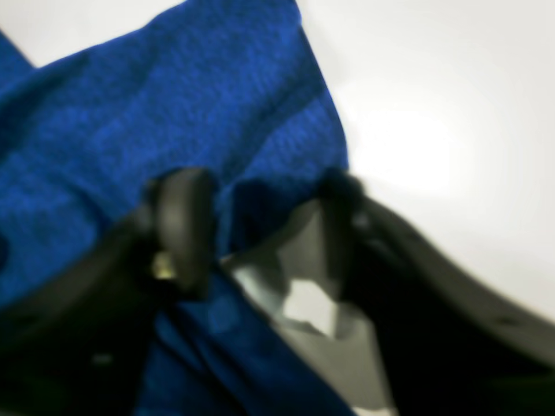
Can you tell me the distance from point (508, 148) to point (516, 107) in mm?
12

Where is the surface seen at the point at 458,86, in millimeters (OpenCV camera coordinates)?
(55, -37, 96)

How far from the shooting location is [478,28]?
92 mm

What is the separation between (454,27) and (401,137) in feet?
0.114

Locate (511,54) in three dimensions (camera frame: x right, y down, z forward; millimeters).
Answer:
(68, -45, 91)

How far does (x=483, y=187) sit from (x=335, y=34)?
6.8 centimetres

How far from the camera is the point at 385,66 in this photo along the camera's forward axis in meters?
0.100

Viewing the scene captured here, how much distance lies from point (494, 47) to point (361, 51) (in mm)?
38

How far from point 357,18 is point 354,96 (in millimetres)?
24

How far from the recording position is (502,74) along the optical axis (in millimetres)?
92

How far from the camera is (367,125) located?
0.104 metres

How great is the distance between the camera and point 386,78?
10.1 centimetres

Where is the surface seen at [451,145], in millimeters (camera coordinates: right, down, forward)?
(55, -20, 99)

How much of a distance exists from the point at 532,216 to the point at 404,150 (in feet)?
0.143

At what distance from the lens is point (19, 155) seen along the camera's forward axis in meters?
0.117

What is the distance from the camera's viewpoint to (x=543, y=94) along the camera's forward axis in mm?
90

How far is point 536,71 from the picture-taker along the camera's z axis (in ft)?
0.294

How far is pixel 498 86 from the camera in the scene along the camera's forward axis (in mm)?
93
